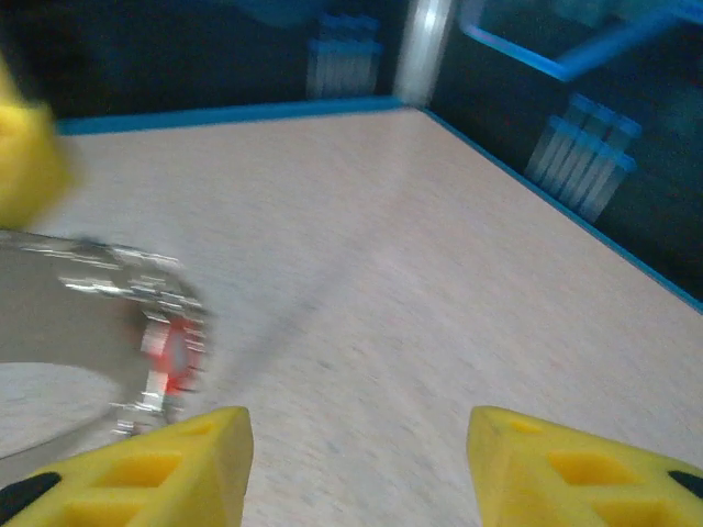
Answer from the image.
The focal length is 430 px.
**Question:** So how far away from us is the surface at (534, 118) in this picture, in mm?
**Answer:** 661mm

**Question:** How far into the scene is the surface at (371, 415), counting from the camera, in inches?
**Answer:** 12.8in

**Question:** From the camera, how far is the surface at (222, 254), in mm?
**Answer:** 436mm

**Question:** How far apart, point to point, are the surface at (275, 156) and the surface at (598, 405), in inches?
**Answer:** 19.0in

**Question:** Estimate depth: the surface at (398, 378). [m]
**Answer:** 0.355m

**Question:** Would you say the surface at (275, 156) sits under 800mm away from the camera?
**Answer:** Yes

